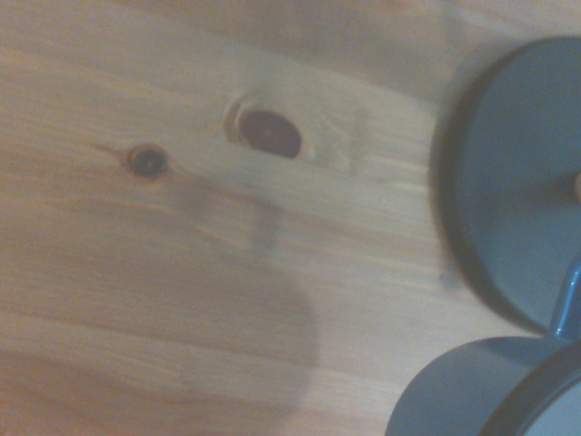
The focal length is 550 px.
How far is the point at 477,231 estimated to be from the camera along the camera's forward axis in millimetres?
272

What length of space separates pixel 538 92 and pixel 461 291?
0.361ft

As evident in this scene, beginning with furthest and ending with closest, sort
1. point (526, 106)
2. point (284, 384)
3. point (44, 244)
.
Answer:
point (526, 106), point (284, 384), point (44, 244)

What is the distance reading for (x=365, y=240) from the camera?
273 mm

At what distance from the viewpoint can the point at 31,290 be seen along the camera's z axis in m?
0.23

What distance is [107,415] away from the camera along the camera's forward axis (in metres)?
0.24

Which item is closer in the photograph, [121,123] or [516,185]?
[121,123]

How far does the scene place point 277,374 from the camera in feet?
0.85

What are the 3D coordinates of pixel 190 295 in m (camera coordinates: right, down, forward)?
(-0.045, 0.032, 0.251)

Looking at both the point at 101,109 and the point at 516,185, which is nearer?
the point at 101,109

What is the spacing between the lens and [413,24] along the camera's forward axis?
11.27 inches

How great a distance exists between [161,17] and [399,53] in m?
0.12

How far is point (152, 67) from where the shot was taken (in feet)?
0.83

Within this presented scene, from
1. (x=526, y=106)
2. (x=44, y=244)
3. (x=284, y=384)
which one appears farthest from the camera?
(x=526, y=106)

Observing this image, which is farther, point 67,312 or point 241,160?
point 241,160

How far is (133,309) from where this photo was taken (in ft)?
0.80

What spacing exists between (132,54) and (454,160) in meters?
0.16

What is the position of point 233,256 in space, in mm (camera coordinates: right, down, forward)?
(-25, 15, 257)

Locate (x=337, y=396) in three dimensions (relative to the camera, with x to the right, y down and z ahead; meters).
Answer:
(0.024, 0.083, 0.265)

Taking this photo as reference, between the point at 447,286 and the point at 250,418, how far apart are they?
0.12m

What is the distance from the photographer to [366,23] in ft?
0.92

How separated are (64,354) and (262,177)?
0.12m

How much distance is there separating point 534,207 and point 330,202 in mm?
104
